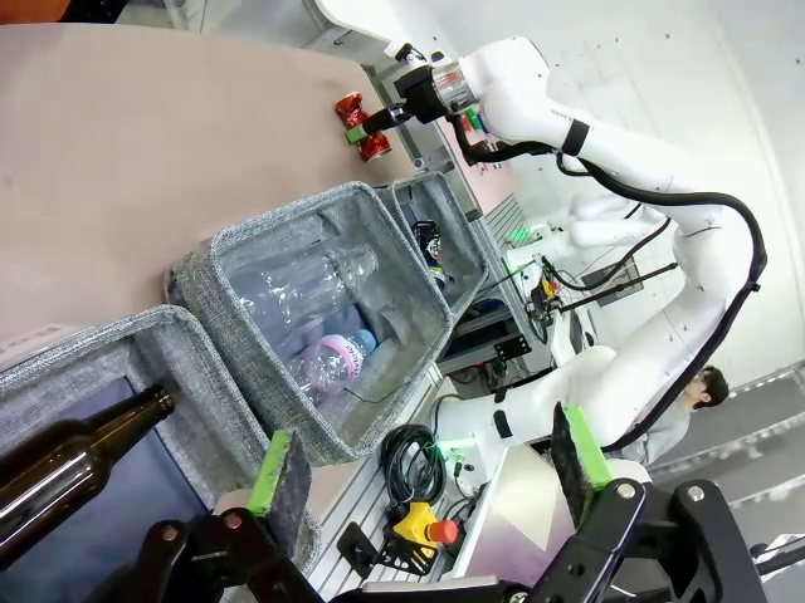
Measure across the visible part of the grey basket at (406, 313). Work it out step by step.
Actual size ~ 22.1 cm
Edge pixels: (252, 220), (398, 413)
Apparent size = sqrt((398 - 252)**2 + (413 - 220)**2) = 242 px
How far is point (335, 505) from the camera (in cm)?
63.1
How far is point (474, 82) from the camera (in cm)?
64.4
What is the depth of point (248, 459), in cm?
31.8
